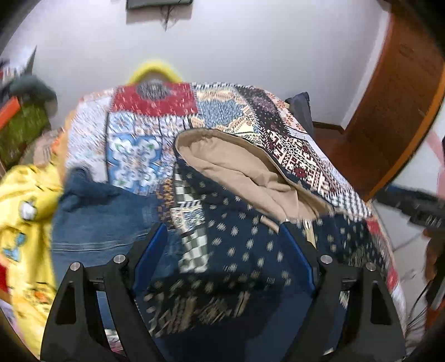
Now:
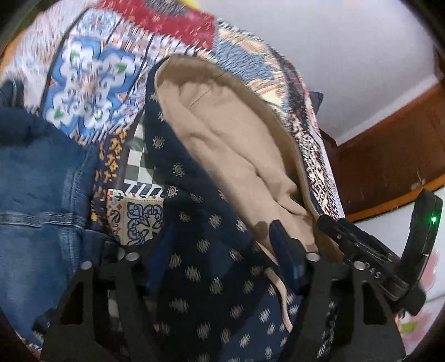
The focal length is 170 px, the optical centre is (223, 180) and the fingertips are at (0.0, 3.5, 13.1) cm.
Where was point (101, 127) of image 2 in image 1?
[152, 183]
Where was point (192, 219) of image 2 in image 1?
[217, 206]
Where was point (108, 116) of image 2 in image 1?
[154, 175]
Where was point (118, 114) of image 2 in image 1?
[160, 172]
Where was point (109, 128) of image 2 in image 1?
[158, 182]
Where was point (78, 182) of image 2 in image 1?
[150, 213]
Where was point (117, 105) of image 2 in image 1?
[157, 168]
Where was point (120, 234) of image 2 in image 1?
[182, 227]
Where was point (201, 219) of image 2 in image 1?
[219, 203]
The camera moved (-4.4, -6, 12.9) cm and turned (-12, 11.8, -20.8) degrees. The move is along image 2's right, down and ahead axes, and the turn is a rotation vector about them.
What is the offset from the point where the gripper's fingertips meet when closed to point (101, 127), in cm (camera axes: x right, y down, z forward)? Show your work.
Match in image 1: (152, 183)
Lens distortion: too large to triangulate
Depth by eye: about 16.3 cm
Right of the camera: about -15.1 cm
Down from the camera: about -6.5 cm
From the fingertips = (right, down, depth) - fingertips = (-15.1, -6.5, 16.3) - (0.0, 3.5, 13.1) = (-15.1, -10.0, 3.2) cm
Would the fingertips close on that exact spot? no
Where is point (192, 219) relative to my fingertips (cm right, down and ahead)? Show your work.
Match in image 1: (217, 206)
Lens distortion: small
With the camera's turn undone = (217, 206) rotated by (12, -11.8, 20.8) degrees = (179, 161)
Shift in y = 161 - 219 = -58 px
Pixels from centre = 161 - 180 = -19 px
Depth = (focal length * move down - pixels from centre * move ahead) / shift = (170 * (-6) - (-19) * 12.9) / (-58) = (-1020 - (-245.1)) / (-58) = -774.9 / (-58) = 13.4 cm
Right of the camera = (x - centre x) * depth / focal length = (192 - 223) * 13.4 / 170 = -2.4 cm
Down from the camera = (y - centre y) * depth / focal length = (219 - 180) * 13.4 / 170 = 3.1 cm
From the fingertips = (right, down, depth) - fingertips = (-2.4, 3.1, 13.4) - (0.0, 3.5, 13.1) = (-2.4, -0.4, 0.3) cm
Would the fingertips close on that exact spot? maybe
